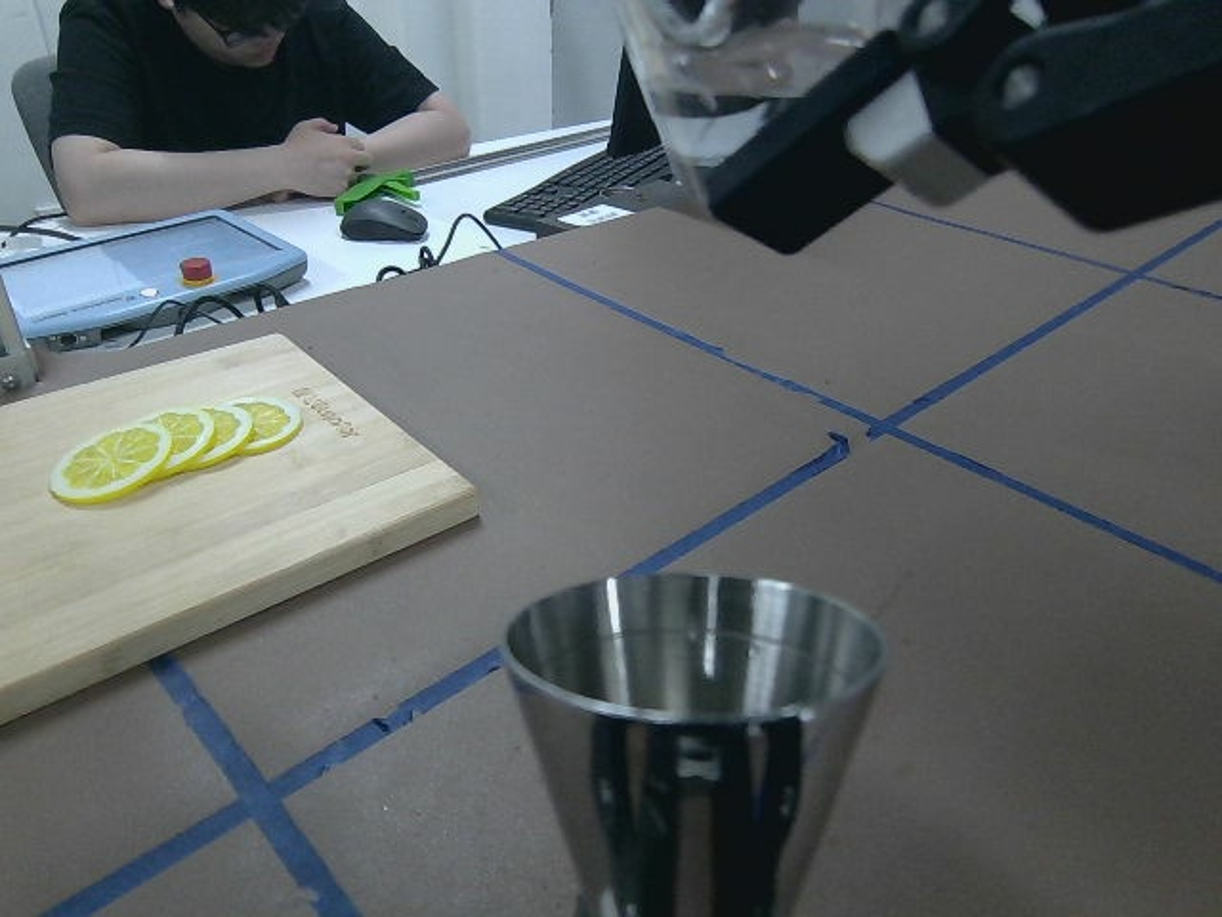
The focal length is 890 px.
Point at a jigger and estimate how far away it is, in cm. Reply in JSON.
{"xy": [697, 765], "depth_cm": 9.3}
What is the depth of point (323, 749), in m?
0.33
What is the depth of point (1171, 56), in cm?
9.7
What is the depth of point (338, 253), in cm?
106.0
